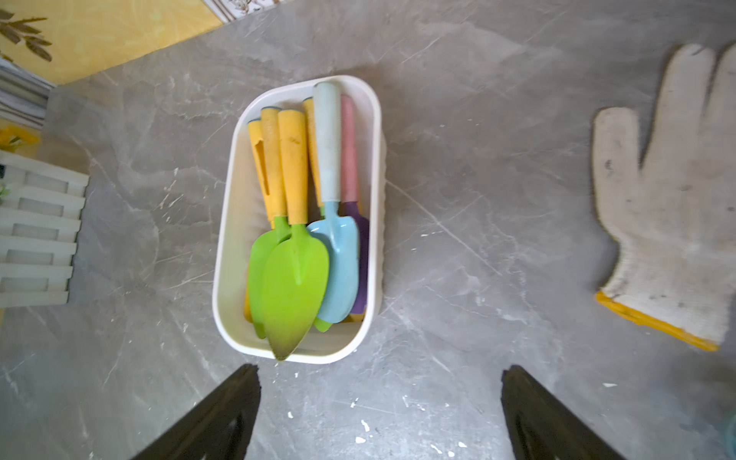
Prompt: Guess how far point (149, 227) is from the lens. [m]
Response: 0.384

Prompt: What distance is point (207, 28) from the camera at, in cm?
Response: 44.2

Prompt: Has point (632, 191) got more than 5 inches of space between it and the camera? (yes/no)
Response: Yes

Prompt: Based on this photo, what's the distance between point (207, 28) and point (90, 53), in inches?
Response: 9.0

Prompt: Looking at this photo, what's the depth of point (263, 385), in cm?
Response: 29.2

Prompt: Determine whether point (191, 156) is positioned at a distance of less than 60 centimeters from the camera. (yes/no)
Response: Yes

